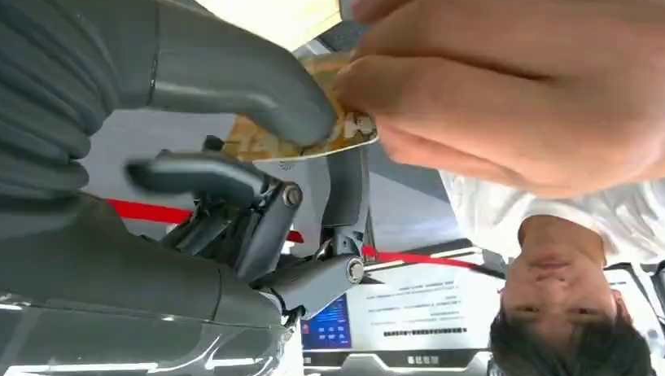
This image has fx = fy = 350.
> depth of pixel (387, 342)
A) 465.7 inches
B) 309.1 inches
B
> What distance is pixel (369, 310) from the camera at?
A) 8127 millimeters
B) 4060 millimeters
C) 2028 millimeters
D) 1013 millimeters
A
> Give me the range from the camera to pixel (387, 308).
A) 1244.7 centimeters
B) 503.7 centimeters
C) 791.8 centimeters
C
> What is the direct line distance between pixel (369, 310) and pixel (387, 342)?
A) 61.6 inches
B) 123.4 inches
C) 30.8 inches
C
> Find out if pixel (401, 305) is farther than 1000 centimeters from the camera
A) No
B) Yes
A
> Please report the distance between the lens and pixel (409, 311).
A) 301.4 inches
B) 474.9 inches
A
